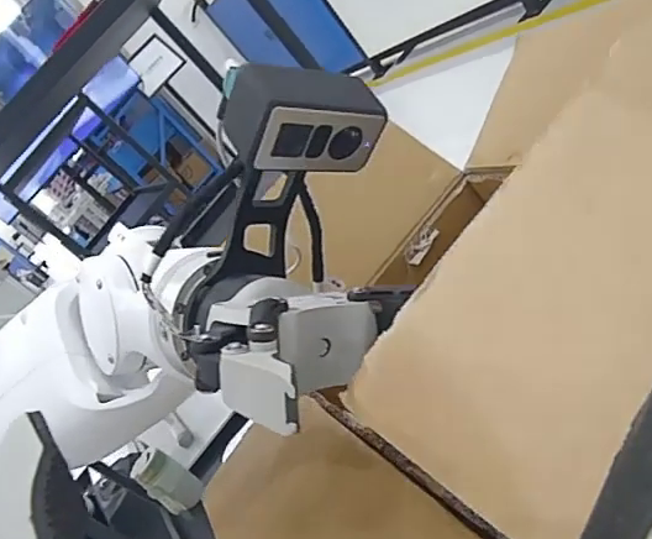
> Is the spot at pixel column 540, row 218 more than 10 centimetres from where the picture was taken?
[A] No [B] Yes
[B]
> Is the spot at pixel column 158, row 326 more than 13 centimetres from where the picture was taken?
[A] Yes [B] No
[A]
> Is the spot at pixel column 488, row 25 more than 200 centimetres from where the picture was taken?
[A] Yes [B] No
[A]
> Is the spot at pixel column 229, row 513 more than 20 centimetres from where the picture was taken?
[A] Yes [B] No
[A]
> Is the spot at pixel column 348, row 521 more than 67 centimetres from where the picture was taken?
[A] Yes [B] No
[B]
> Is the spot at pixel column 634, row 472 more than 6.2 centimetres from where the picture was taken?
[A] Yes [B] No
[A]
